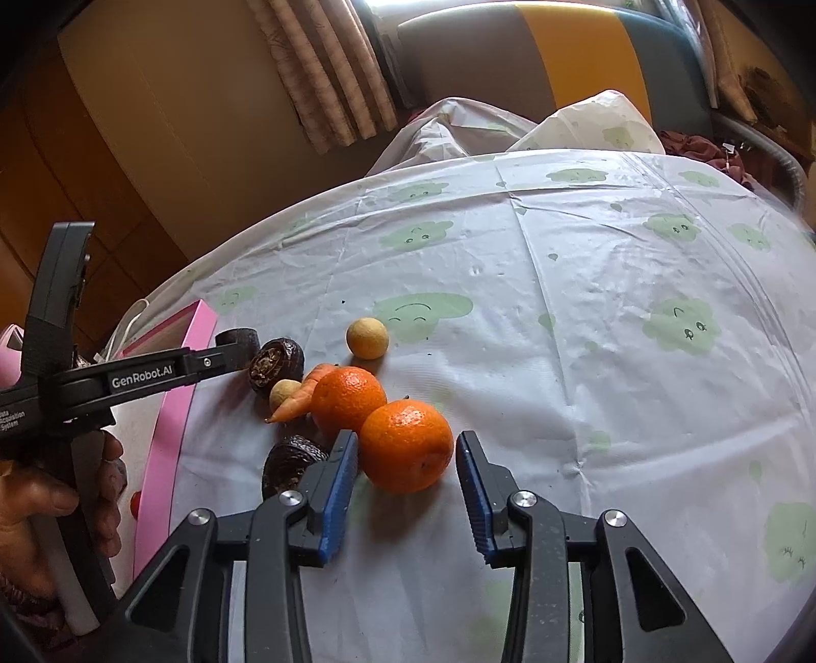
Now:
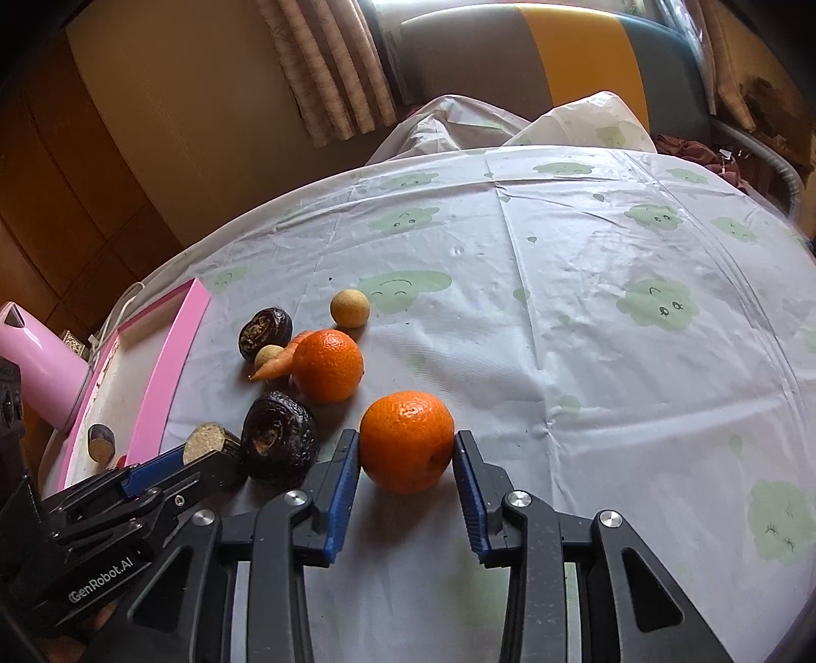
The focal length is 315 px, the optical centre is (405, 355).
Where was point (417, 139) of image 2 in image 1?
[421, 145]
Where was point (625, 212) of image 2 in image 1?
[643, 224]
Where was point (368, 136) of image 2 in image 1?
[370, 142]
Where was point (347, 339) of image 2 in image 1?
[369, 377]
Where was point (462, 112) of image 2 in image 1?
[466, 115]
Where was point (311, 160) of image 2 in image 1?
[313, 167]
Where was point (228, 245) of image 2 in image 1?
[233, 262]
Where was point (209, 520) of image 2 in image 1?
on the gripper
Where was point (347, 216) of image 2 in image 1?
[355, 231]
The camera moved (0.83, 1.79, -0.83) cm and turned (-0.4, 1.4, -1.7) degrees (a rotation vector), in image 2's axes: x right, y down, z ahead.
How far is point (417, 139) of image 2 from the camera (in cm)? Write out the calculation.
Match in image 1: (421, 145)
Lens distortion: too large to triangulate
Depth ≈ 49.8 cm
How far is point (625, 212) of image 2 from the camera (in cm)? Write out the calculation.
Match in image 1: (643, 224)
Lens distortion: too large to triangulate
Depth ≈ 20.4 cm
